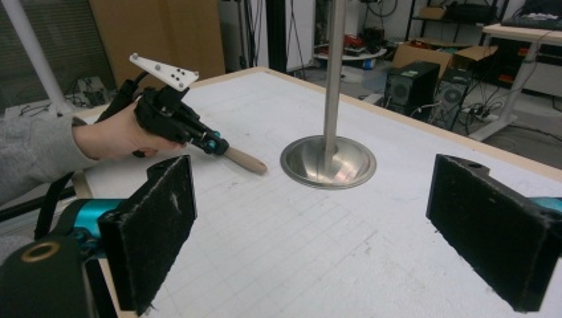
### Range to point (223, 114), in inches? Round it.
Approximately 24 in.

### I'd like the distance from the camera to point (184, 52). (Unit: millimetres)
Maybe 2055 mm.

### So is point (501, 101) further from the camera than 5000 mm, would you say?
no

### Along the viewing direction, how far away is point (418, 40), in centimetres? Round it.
Its depth is about 288 cm.

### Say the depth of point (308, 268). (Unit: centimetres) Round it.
Its depth is about 29 cm.

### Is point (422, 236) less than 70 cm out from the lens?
yes

